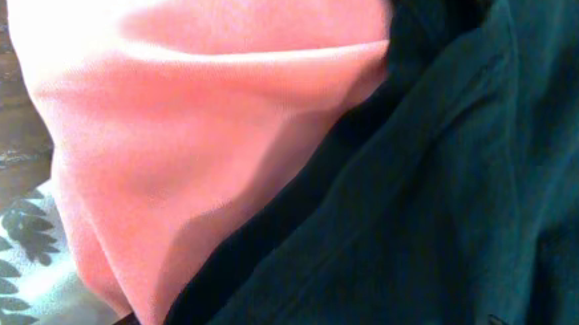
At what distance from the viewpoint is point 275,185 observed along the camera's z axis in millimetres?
101

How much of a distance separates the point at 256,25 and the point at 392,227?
0.056m

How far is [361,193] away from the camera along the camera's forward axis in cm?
9.8

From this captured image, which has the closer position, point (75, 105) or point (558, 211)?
point (75, 105)

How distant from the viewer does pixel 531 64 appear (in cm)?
10.6

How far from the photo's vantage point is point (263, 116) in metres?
0.096

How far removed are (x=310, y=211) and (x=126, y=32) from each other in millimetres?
52

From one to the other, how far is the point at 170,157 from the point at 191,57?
0.068 ft

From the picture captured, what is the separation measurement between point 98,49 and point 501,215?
3.77 inches

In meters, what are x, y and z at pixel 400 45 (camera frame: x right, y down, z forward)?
(0.027, -0.028, 0.104)

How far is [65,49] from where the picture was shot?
0.085 m

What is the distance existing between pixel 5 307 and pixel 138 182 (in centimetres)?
3.5

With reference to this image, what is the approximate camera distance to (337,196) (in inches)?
3.79

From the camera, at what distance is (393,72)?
0.104m

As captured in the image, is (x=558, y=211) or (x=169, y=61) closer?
(x=169, y=61)

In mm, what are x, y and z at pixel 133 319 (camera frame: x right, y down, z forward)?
(-32, 33, 90)

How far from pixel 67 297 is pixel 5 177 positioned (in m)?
0.040

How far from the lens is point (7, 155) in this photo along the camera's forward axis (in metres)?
0.108

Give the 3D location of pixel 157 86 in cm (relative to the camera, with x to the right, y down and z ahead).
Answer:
(-2.6, -1.5, 8.7)

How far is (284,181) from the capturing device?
102mm

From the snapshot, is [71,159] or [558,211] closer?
[71,159]
